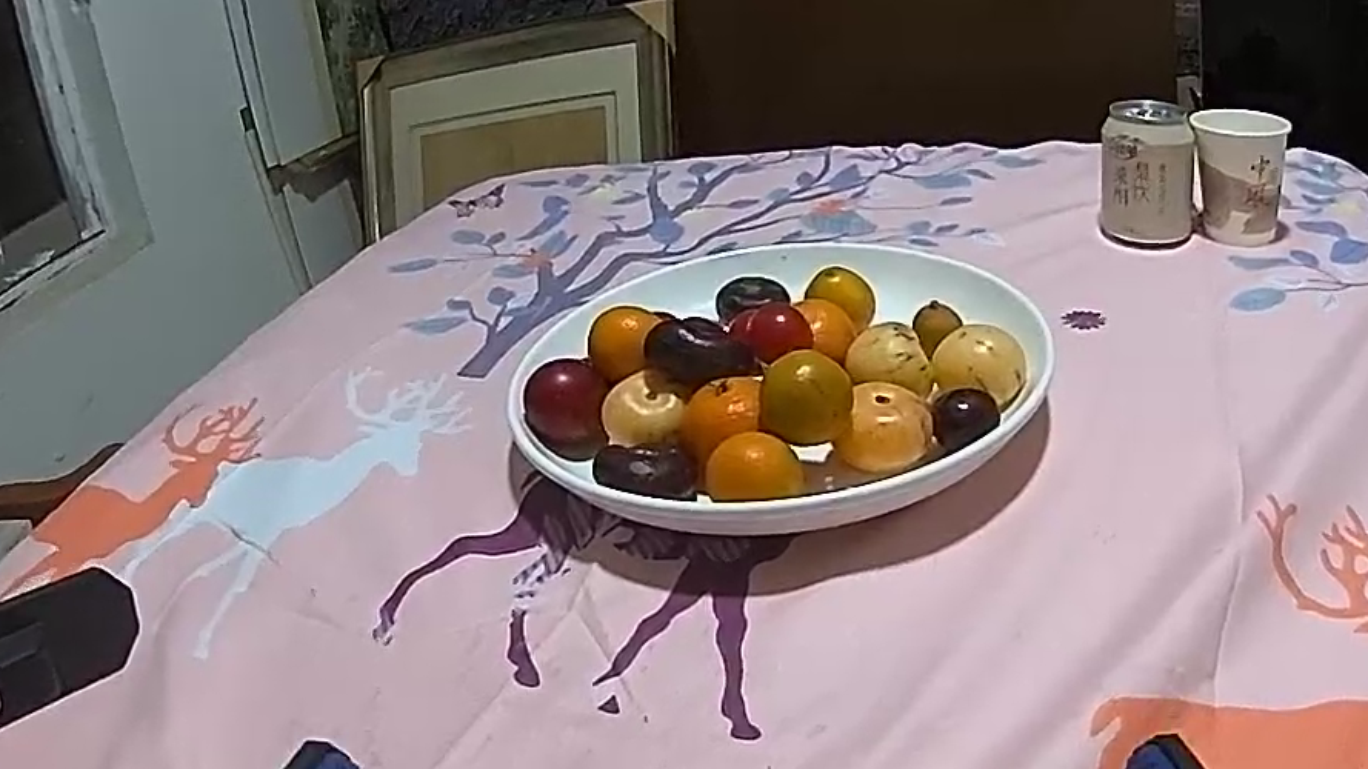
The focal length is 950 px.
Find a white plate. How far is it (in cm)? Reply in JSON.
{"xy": [890, 269], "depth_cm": 52.3}
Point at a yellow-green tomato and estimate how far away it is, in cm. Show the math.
Position in the image: (984, 360)
Opposite edges: (936, 349), (1027, 377)
Span in the image = √((1027 - 936)² + (377 - 349)²) = 95 px
Actual span ≈ 4.3 cm
Distance from the camera = focal length · actual span / span in the image = 950 · 4.3 / 95 = 43.0 cm
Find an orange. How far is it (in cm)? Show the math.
Position in the image: (753, 465)
Opposite edges: (705, 466), (802, 466)
Span in the image = 802 - 705 = 97 px
Actual span ≈ 3.7 cm
Distance from the camera = focal length · actual span / span in the image = 950 · 3.7 / 97 = 36.2 cm
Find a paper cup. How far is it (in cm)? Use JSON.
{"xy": [1241, 145], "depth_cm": 53.1}
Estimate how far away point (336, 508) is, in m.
0.44
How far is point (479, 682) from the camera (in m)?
0.33
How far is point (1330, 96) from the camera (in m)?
1.13
